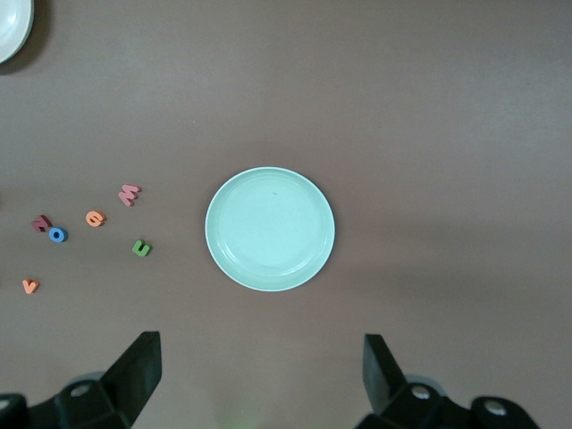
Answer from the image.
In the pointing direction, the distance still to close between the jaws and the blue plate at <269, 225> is 15.3 inches.
